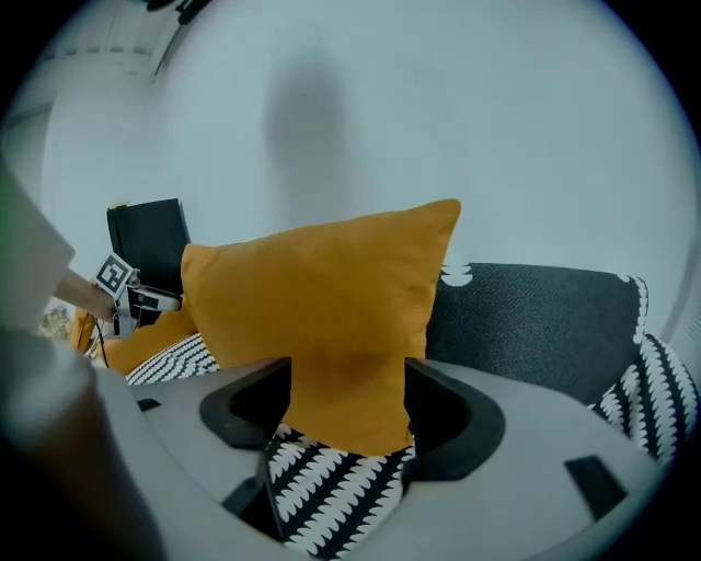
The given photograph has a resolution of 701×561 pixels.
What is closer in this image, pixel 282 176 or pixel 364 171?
pixel 364 171

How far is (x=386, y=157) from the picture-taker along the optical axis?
0.24 m

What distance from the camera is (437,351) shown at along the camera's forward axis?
23.1 cm

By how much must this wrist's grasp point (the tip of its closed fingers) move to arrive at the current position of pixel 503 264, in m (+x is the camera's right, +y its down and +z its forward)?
(0.255, -0.073, 0.104)

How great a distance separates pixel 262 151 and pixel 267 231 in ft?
0.67

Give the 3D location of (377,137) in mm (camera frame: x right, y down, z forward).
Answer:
(47, -234, 229)

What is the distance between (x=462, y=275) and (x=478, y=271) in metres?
0.03

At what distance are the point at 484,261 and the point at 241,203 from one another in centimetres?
60.1

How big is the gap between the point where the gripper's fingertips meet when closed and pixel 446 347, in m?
0.21

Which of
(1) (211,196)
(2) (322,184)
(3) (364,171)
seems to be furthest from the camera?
(1) (211,196)

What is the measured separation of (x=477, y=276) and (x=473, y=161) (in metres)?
0.18

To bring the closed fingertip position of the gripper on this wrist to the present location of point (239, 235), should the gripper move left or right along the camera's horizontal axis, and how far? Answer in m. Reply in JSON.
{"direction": "left", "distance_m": 0.346}

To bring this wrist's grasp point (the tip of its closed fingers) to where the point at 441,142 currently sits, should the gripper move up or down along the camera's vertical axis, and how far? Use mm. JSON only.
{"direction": "up", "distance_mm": 260}

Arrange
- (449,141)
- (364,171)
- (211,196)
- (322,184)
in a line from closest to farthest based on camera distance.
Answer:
(449,141), (364,171), (322,184), (211,196)

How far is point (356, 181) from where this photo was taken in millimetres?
274

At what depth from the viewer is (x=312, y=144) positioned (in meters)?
0.27

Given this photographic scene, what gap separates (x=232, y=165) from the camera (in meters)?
0.37

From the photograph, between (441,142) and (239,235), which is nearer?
(441,142)

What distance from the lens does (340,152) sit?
0.862 feet

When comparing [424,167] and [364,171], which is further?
[364,171]

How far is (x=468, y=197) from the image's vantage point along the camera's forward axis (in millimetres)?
212

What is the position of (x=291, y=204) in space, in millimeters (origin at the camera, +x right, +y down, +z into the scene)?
(-130, -164, 347)

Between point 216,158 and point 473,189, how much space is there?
70.5 cm

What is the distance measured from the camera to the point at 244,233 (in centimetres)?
45.3

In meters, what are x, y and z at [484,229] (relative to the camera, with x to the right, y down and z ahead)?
(0.217, -0.076, 0.218)

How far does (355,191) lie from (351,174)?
0.103 ft

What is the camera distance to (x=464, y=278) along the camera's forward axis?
21.9 centimetres
